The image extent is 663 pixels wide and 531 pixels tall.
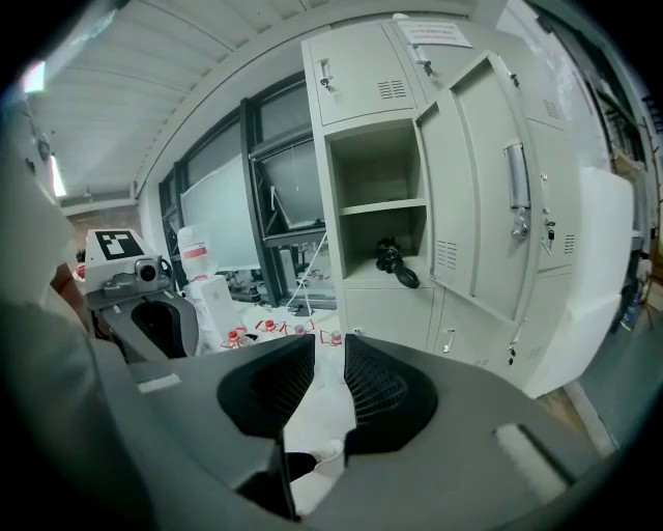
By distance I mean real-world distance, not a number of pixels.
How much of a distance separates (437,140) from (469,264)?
269 mm

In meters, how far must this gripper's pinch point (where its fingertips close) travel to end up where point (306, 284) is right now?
1.486

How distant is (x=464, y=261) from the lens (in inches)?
10.06

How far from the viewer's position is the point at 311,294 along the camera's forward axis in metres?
1.560

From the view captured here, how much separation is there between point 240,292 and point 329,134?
75.76 inches

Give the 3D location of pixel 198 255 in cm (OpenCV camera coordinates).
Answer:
(-108.5, -5.2, 103.9)

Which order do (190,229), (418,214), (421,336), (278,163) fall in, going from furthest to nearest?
1. (278,163)
2. (190,229)
3. (418,214)
4. (421,336)

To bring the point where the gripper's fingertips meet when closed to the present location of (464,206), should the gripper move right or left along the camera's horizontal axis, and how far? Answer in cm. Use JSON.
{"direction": "right", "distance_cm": 25.4}

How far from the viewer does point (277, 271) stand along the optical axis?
153.3 centimetres

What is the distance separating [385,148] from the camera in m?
0.494

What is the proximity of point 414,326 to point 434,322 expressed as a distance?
0.061m

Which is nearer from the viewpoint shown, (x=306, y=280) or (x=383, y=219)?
(x=383, y=219)

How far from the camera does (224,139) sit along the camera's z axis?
132.2 centimetres

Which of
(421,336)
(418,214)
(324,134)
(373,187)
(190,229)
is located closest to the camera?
(324,134)

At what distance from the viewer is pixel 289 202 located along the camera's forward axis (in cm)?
145.7

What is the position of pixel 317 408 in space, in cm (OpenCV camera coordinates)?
(-9.1, 88.9, 74.6)

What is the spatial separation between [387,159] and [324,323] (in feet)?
3.496

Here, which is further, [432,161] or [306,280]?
[306,280]

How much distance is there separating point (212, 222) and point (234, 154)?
84.6 centimetres

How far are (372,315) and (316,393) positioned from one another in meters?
0.791

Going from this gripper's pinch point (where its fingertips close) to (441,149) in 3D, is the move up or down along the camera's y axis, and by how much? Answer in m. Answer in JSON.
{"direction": "up", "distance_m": 0.289}

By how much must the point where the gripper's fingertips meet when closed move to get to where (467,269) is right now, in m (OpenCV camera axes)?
(0.269, -0.039, 0.141)

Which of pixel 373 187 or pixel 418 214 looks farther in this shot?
pixel 373 187

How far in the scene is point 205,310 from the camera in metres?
1.045

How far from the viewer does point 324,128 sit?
0.353 m

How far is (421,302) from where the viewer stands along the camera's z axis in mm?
402

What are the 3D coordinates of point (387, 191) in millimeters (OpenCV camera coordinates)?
(267, -340, 692)
